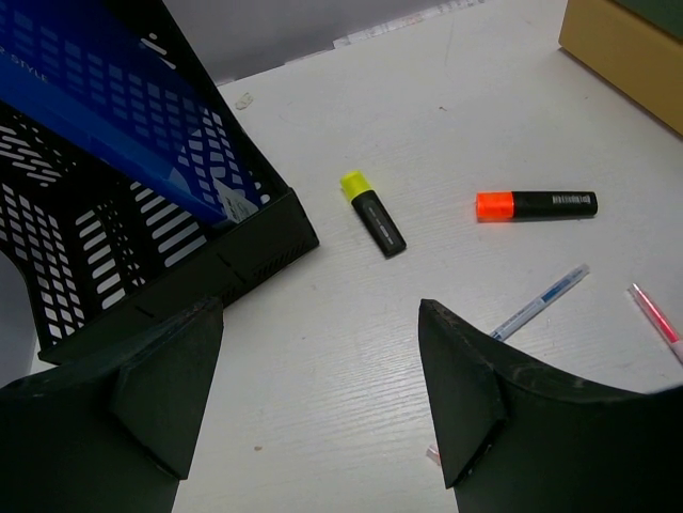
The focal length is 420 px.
The separation between the fingertips and the pink marker measures 32.3 cm.
